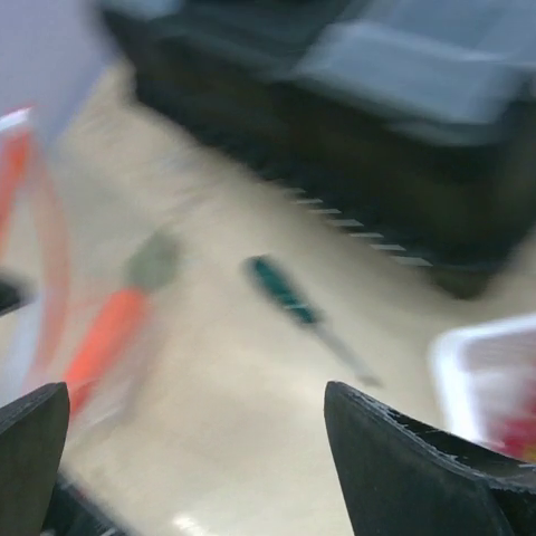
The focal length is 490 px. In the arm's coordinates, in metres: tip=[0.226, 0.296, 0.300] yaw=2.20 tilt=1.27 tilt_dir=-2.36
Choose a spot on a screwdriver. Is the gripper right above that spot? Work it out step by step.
Screwdriver: pixel (266, 273)
Spot straight below the gripper: (367, 478)
Offset right in the picture ≈ -0.057 m
Offset up in the picture ≈ 0.181 m
Picture right, in the arm's axes = (cos(yaw), sin(yaw)) = (cos(2.20), sin(2.20)) = (-0.589, 0.808)
Picture up, in the arm's axes = (-sin(yaw), cos(yaw)) = (-0.808, -0.589)
Move = offset right · picture right + offset up · picture up = -0.057 · (-0.589, 0.808) + 0.181 · (-0.808, -0.589) = (-0.113, -0.153) m
New position = tip + move = (0.226, 0.296) + (-0.113, -0.153) = (0.113, 0.143) m
Distance to move = √((-0.113)² + (-0.153)²) = 0.190 m
Lined up (within 0.02 m)? 0.190 ≥ 0.02, so no
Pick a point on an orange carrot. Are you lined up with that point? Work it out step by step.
Orange carrot: pixel (117, 323)
Spot straight below the gripper: (367, 478)
Offset right in the picture ≈ -0.225 m
Offset up in the picture ≈ 0.165 m
Picture right, in the arm's axes = (cos(yaw), sin(yaw)) = (cos(2.20), sin(2.20)) = (-0.589, 0.808)
Picture up, in the arm's axes = (-sin(yaw), cos(yaw)) = (-0.808, -0.589)
Move = offset right · picture right + offset up · picture up = -0.225 · (-0.589, 0.808) + 0.165 · (-0.808, -0.589) = (-0.001, -0.279) m
New position = tip + move = (0.226, 0.296) + (-0.001, -0.279) = (0.225, 0.017) m
Distance to move = √((-0.001)² + (-0.279)²) = 0.279 m
Lined up (within 0.02 m)? 0.279 ≥ 0.02, so no
